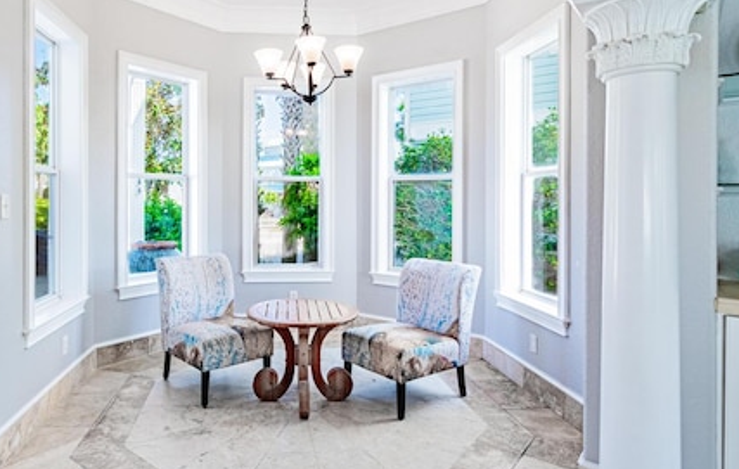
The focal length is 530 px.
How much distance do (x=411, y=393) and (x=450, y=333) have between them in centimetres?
52

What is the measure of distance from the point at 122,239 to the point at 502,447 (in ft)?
10.1

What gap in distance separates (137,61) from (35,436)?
2802 millimetres

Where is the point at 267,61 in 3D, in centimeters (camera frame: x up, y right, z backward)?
(110, -66, -333)

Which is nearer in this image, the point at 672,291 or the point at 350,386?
the point at 672,291

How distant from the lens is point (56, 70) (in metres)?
3.46

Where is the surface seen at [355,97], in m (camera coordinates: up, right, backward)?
(1.26, -0.14, -4.87)

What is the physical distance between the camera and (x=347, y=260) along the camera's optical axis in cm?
495

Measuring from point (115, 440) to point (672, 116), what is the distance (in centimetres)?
297

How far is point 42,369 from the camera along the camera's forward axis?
292cm

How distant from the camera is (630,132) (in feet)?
6.35

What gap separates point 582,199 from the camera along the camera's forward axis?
3137mm

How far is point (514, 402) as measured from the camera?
347cm

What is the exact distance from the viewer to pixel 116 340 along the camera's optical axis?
4002 mm

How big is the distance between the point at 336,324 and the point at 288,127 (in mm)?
2417

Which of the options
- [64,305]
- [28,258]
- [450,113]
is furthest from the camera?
[450,113]

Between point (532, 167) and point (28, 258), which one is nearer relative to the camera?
point (28, 258)

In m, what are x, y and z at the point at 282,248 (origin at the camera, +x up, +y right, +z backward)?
(-0.13, -0.84, -4.99)

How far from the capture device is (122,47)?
3.95 metres

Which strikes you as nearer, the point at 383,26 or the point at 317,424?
the point at 317,424

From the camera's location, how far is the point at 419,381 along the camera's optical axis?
3813mm

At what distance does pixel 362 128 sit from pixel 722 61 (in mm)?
2903

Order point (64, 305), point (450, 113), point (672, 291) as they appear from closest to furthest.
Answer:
point (672, 291), point (64, 305), point (450, 113)
